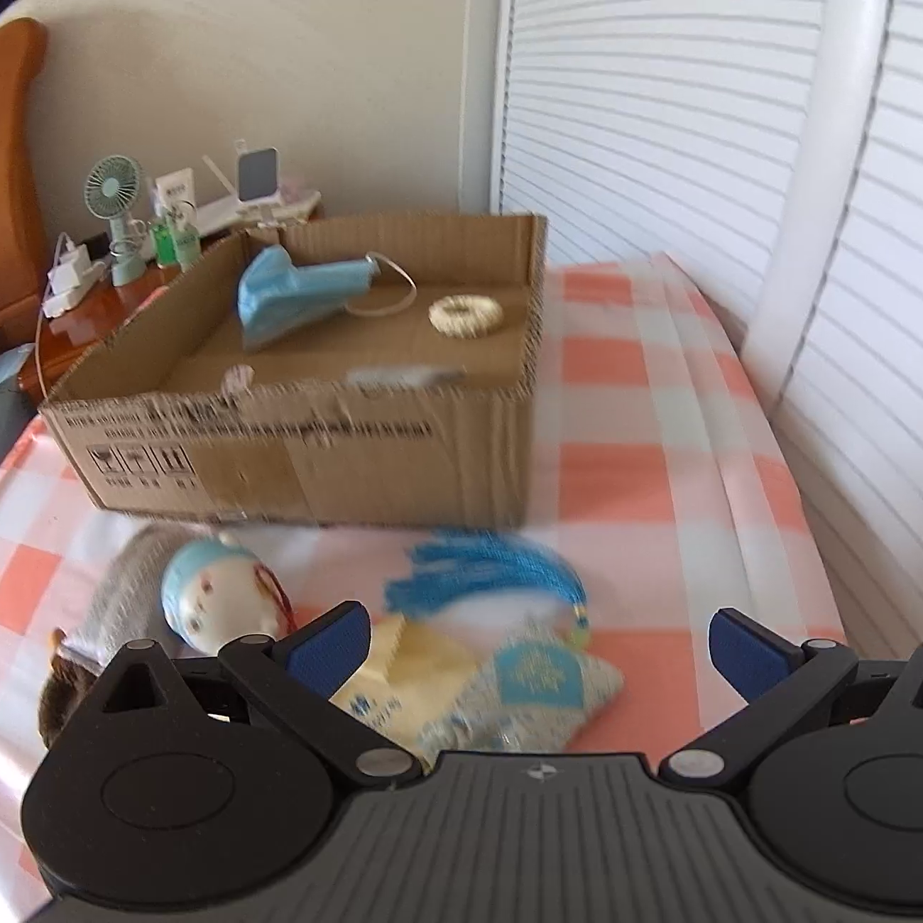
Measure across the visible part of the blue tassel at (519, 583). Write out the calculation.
Real span ≈ 7.4 cm
Endpoints: (414, 568), (585, 594)
Span in pixels = sqrt((585 - 414)^2 + (594 - 568)^2) = 173 px
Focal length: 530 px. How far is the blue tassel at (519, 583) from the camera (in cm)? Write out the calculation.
Depth = focal length * real span / span in pixels = 530 * 7.4 / 173 = 22.7 cm
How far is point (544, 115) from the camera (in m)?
0.657
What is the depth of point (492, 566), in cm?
22.2
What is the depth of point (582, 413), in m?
0.301
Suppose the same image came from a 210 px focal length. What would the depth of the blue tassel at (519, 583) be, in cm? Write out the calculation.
Depth = focal length * real span / span in pixels = 210 * 7.4 / 173 = 9.0 cm
